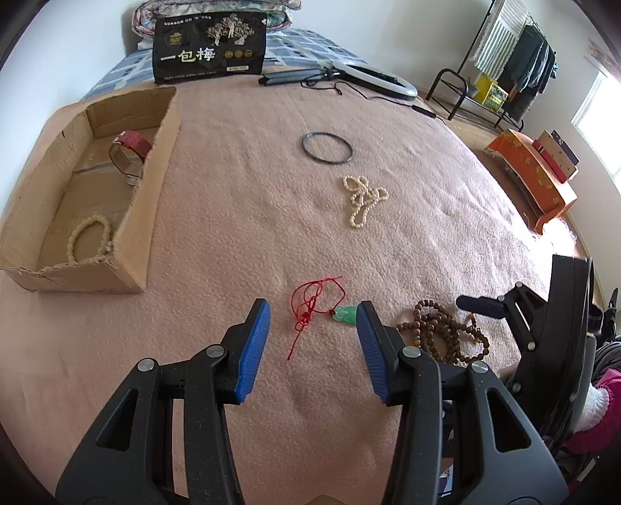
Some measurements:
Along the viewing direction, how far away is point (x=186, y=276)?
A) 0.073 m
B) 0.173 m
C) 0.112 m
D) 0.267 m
B
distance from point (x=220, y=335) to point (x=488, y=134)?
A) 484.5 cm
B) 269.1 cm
B
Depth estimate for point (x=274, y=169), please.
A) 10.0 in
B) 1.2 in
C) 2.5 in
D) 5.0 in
A
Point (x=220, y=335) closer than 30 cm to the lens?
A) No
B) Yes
B
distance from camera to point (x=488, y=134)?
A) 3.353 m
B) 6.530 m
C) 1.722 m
C
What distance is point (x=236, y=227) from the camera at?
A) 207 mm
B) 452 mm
A
